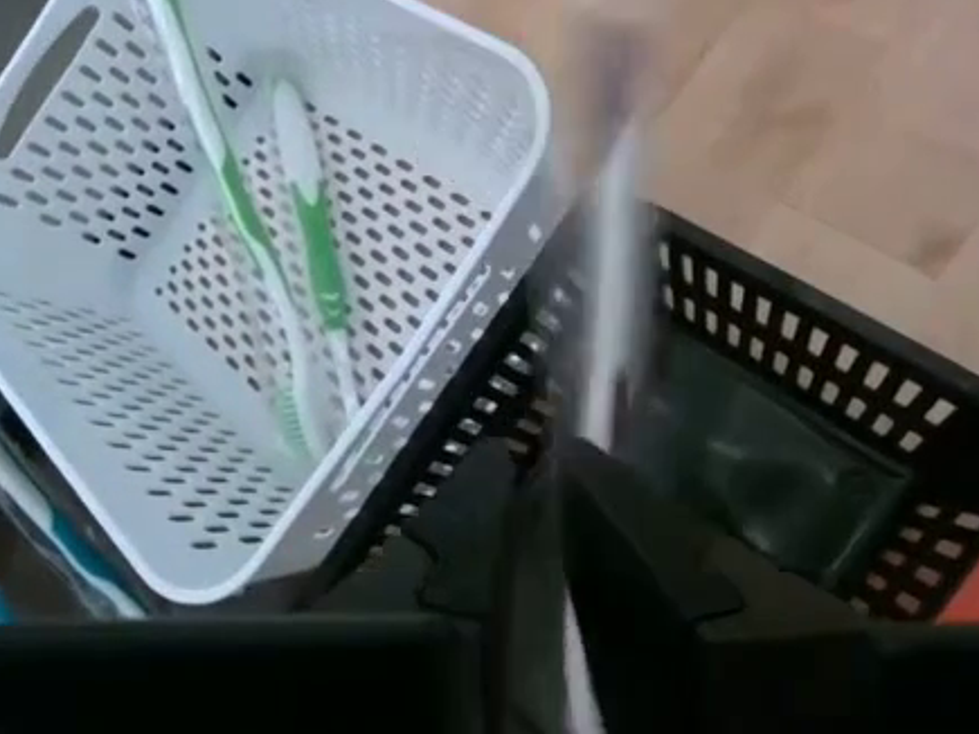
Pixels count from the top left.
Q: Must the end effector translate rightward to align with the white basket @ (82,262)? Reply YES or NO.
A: NO
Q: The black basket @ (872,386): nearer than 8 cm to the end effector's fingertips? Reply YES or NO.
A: NO
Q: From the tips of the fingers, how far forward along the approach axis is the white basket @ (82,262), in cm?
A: The forward distance from the fingertips along the approach axis to the white basket @ (82,262) is 18.4 cm.
